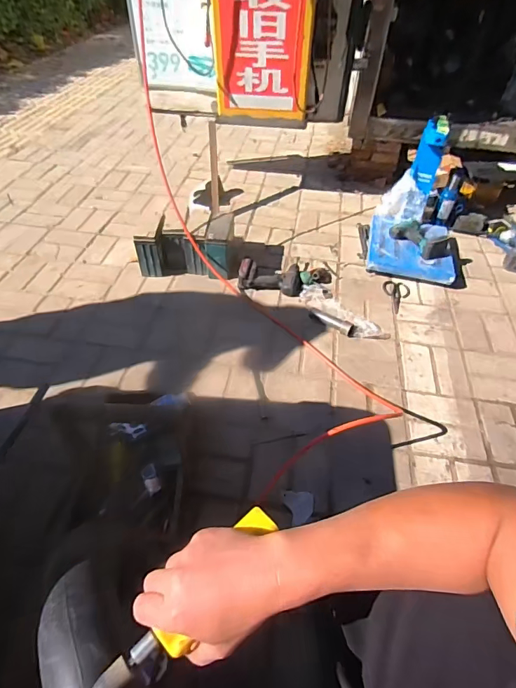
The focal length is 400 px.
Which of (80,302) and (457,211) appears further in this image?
(457,211)

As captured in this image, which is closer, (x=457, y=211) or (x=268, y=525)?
(x=268, y=525)

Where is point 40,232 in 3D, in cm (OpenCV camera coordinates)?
(-87.0, -44.4, 158.4)

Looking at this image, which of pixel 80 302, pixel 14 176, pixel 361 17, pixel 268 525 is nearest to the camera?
pixel 268 525

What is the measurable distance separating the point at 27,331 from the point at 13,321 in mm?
103

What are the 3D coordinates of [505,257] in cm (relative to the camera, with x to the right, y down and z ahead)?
(95.7, -33.5, 153.5)

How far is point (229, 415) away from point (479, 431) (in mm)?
663

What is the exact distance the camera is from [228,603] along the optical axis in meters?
0.317

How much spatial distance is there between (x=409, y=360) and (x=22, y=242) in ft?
4.896

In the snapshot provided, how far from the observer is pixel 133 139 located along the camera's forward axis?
2214 mm

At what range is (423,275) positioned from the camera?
56.08 inches

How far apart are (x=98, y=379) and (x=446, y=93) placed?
203.5cm

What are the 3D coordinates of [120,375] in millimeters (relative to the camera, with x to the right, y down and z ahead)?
(-399, 92, 1148)

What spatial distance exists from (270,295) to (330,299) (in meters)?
0.210

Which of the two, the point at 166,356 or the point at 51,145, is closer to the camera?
the point at 166,356

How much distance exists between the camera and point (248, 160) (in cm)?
212.6

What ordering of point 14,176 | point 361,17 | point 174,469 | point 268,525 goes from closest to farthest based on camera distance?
1. point 268,525
2. point 174,469
3. point 361,17
4. point 14,176

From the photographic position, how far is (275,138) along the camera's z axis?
7.486 ft

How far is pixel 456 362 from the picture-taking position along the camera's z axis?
3.990 ft

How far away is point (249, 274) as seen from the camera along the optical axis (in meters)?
1.363

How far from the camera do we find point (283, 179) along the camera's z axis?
6.476 ft

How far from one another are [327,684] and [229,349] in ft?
2.656

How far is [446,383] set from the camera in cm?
116.6
